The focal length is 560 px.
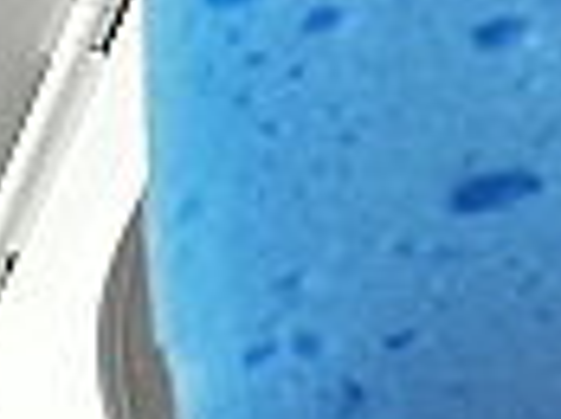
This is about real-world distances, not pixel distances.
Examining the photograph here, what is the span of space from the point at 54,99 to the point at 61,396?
16.1cm

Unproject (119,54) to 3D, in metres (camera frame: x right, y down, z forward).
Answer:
(-0.088, -0.085, 0.298)

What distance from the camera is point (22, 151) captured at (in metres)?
0.308

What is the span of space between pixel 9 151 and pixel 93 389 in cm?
14.7

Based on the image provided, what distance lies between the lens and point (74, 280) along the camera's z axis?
29.8cm

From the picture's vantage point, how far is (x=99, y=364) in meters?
0.286

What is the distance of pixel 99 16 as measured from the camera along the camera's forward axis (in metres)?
0.299

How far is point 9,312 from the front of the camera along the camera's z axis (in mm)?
310

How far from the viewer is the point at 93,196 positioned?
30.0cm

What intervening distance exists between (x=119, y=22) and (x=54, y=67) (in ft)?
0.145

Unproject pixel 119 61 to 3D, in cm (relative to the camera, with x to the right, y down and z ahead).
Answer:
(-8.8, -8.1, 29.8)

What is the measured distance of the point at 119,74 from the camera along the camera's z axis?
0.297 m

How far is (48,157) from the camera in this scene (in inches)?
12.16

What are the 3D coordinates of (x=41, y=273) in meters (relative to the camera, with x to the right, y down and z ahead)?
(-0.135, 0.037, 0.305)

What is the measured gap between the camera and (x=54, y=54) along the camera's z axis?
0.303 meters

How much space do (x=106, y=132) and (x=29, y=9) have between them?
8.0 centimetres
